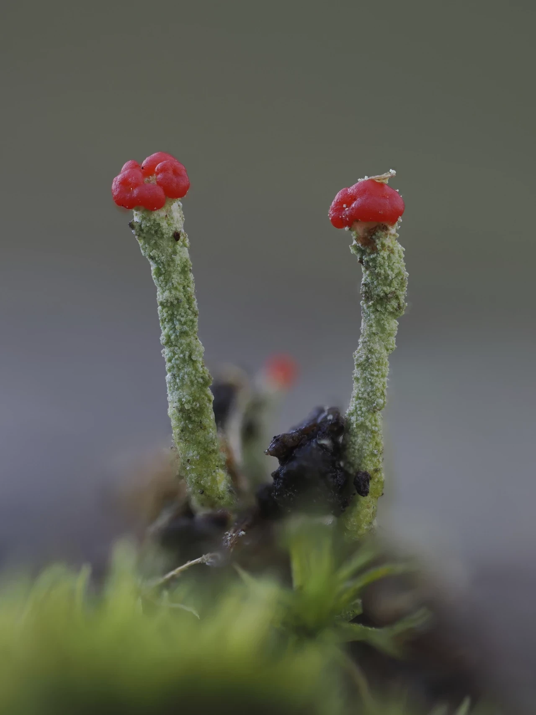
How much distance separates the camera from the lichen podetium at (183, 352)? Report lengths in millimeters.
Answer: ~47 millimeters
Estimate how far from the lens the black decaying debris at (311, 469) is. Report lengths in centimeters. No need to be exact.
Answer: ~5 centimeters
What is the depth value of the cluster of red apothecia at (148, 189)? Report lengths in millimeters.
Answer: ~44 millimeters
